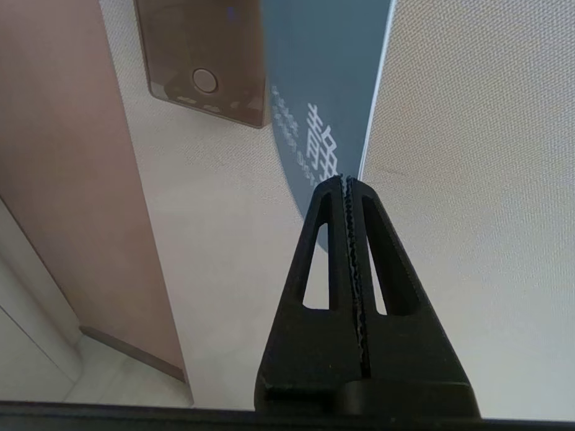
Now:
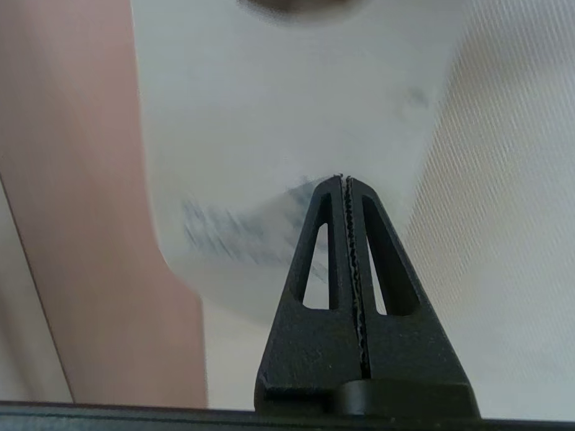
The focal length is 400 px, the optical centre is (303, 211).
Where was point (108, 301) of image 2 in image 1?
[46, 159]
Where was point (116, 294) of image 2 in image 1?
[53, 152]
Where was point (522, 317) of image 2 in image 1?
[386, 142]
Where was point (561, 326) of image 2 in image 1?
[412, 146]
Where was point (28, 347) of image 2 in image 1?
out of view
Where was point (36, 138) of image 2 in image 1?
out of view
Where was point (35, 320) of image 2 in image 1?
out of view
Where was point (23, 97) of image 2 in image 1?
out of view
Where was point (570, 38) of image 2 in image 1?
out of view
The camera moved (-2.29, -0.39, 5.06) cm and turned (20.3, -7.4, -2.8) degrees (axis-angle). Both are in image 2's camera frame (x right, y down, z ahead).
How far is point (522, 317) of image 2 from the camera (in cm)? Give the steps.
Match in image 1: (386, 142)
Lens distortion: small
Without the rotation = (386, 142) rotated by (-20.3, 7.4, 2.8) degrees = (443, 291)
Disparity in x = 443 - 522 = -79 px
Pixels from centre = 443 - 303 = 140 px
Depth = (focal length · move right - pixels from centre · move ahead) / disparity = (400 · (-2.29) - 140 · 5.06) / (-79) = (-916 - 708.4) / (-79) = -1624.4 / (-79) = 20.6 cm
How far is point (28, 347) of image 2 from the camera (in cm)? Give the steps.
Match in image 1: out of view, so can't triangulate
Depth ≈ 52.5 cm
